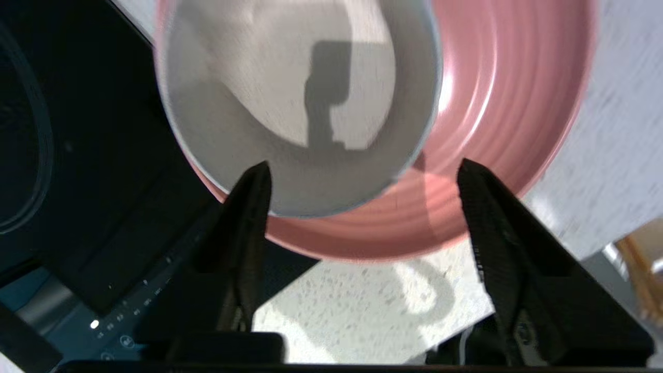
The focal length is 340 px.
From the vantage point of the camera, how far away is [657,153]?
0.616 ft

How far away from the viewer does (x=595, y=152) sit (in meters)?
0.20
